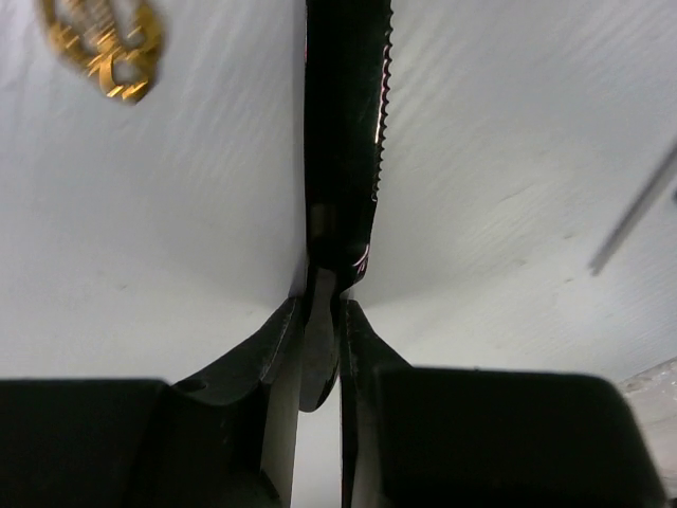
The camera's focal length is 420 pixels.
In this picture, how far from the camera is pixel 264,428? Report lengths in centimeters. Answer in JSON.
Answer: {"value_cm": 7.4}
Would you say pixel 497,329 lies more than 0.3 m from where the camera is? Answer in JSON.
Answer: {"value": false}
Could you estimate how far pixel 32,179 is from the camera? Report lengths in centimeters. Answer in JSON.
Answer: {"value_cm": 9.8}
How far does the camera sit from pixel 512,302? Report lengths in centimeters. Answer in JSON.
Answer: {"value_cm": 16.2}
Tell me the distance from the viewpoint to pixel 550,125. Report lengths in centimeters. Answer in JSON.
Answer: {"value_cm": 10.3}
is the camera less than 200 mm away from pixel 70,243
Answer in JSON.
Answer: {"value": true}
